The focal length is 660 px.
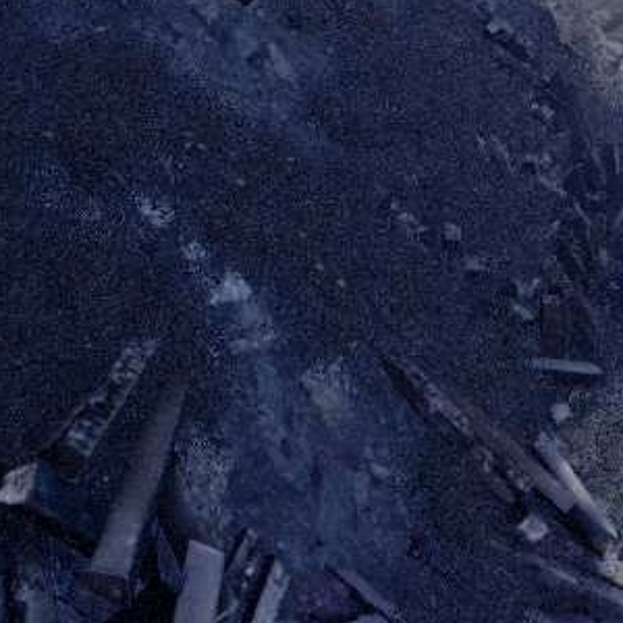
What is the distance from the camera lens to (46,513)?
105 inches

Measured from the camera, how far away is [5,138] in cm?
367

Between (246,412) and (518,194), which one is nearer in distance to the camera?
(246,412)

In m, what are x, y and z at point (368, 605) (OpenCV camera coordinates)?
(0.31, 1.79, 4.24)

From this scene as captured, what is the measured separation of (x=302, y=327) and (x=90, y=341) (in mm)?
2061

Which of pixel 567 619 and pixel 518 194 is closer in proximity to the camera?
pixel 567 619

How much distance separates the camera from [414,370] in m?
5.65

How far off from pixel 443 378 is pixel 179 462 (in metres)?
2.69

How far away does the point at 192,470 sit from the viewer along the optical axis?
383 centimetres

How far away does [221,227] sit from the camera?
4877 mm

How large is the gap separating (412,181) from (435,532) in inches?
141

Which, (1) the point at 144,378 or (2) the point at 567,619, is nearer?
(1) the point at 144,378

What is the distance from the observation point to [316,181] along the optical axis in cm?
609

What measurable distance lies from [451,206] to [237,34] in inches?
113

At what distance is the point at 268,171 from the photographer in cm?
534

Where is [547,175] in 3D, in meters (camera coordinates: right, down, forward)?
(3.43, -2.07, 10.77)

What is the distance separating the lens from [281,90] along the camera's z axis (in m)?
6.74

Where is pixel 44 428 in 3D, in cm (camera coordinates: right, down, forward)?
(-131, 58, 310)

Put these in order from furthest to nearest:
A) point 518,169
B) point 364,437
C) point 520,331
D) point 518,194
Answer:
point 518,169 > point 518,194 > point 520,331 > point 364,437

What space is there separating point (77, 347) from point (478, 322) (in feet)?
15.0

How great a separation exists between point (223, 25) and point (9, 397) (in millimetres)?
4989

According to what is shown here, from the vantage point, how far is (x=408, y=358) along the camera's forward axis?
6.08m

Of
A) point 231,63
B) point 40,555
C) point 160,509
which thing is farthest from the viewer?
point 231,63
